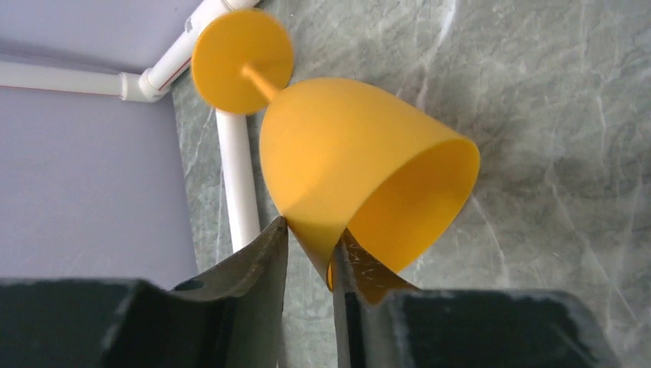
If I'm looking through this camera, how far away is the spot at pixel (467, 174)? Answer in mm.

154mm

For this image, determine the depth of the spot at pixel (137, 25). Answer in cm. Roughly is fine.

33cm

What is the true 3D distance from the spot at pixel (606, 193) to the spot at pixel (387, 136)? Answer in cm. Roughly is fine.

9cm

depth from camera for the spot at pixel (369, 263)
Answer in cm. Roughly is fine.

9cm

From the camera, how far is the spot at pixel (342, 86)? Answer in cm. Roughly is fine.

15cm

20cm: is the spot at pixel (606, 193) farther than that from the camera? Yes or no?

No

